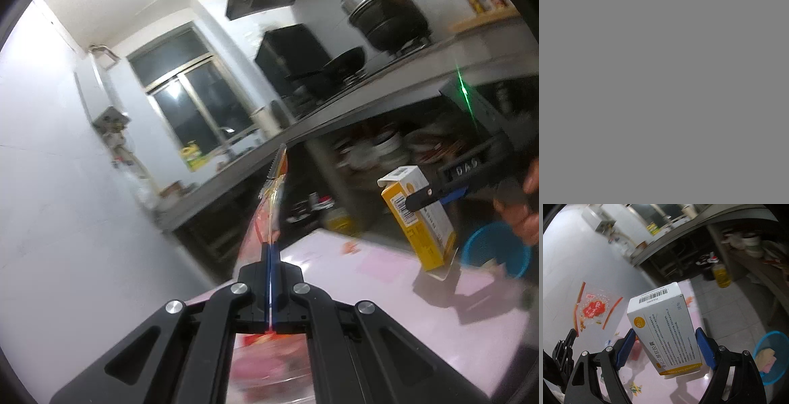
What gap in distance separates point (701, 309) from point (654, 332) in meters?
0.900

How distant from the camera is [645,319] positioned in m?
0.097

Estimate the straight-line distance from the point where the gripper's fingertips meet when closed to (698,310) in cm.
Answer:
18.3

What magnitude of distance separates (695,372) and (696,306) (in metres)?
0.212

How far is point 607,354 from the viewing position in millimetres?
62

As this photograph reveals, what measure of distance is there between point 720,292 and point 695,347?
967mm

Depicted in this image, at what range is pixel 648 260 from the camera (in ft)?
4.637

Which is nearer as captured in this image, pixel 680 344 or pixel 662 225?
pixel 680 344

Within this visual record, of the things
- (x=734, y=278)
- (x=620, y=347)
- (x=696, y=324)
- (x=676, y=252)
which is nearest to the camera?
(x=620, y=347)

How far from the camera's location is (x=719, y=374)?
0.139 feet

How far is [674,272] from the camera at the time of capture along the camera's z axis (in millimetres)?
1575

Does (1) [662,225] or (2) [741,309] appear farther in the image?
(1) [662,225]

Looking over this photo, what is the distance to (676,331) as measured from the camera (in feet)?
0.324

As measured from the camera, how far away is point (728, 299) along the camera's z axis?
74.3 centimetres

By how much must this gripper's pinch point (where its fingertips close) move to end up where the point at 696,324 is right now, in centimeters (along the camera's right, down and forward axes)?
(8.6, 1.6, 12.1)

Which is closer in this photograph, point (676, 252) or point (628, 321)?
point (628, 321)

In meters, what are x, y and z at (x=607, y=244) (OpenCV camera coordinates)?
(-0.691, -0.728, 0.793)

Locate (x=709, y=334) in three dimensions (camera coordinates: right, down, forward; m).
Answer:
(0.356, 0.224, 0.669)

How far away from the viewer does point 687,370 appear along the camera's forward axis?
0.385 feet

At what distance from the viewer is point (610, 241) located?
0.831 metres

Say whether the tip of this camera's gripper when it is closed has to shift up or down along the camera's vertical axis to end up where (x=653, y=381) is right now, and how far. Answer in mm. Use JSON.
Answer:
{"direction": "down", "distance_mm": 163}

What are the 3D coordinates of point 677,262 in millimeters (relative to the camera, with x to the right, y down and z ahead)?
(189, -669, 1358)

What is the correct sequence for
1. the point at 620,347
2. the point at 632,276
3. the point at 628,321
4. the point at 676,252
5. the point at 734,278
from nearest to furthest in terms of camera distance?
the point at 620,347 → the point at 628,321 → the point at 734,278 → the point at 632,276 → the point at 676,252

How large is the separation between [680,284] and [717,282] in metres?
0.695

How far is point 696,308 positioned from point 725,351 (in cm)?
23.6

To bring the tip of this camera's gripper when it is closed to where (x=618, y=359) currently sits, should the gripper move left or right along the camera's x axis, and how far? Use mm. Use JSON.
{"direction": "left", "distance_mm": 40}

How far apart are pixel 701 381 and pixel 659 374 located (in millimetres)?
93
